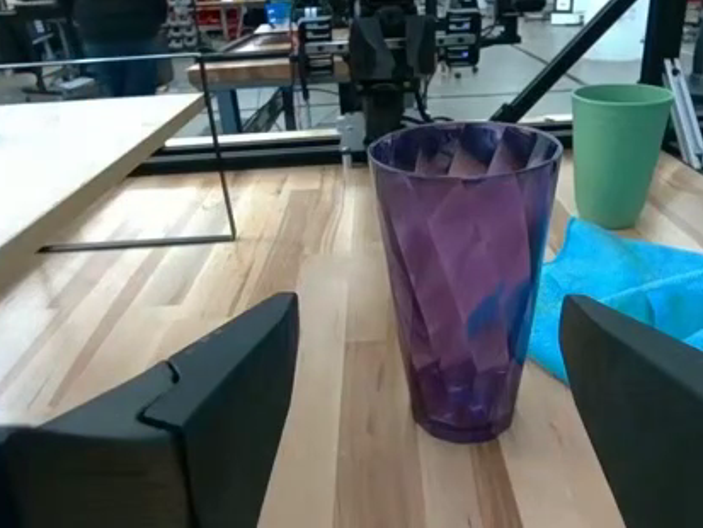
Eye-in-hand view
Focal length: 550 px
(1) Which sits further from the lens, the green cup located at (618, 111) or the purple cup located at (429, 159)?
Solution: The green cup.
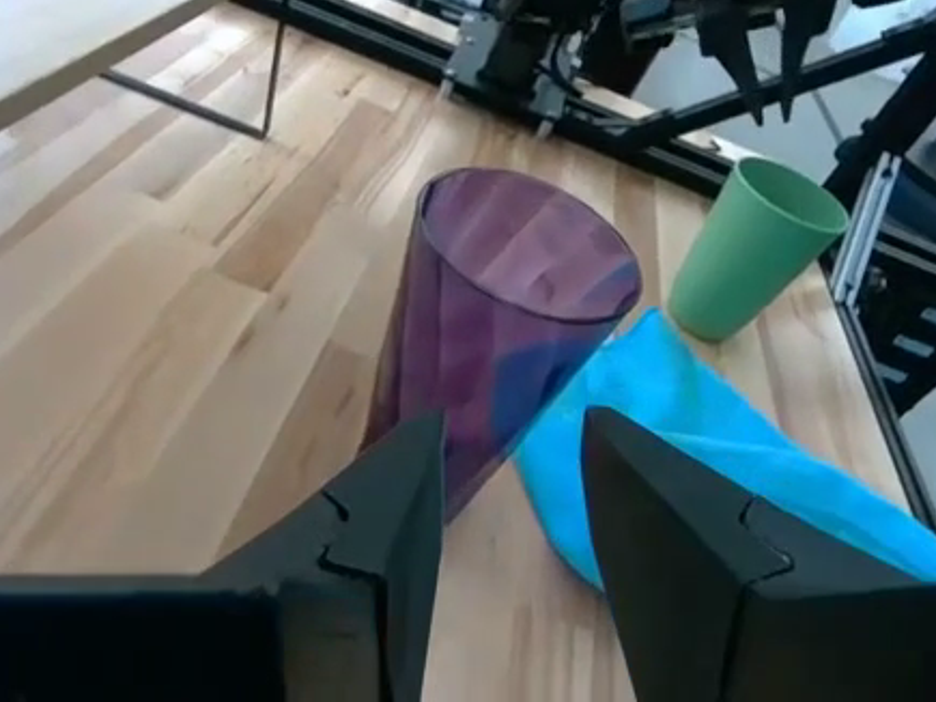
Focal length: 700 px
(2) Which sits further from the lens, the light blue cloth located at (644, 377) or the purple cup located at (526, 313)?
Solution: The light blue cloth.
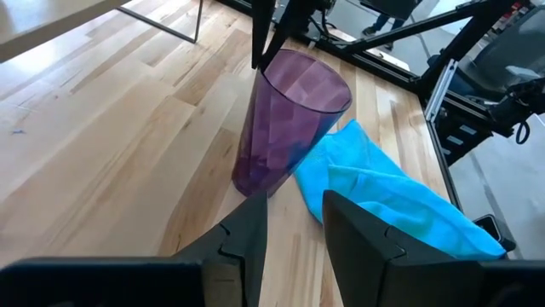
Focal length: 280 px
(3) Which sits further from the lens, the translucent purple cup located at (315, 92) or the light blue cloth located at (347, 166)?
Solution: The light blue cloth.
